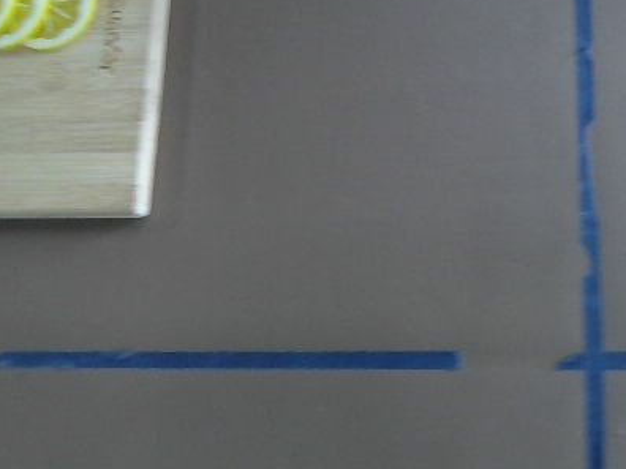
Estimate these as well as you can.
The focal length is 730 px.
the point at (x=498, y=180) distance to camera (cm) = 41.0
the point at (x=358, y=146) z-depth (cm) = 42.9
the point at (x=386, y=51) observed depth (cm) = 43.3
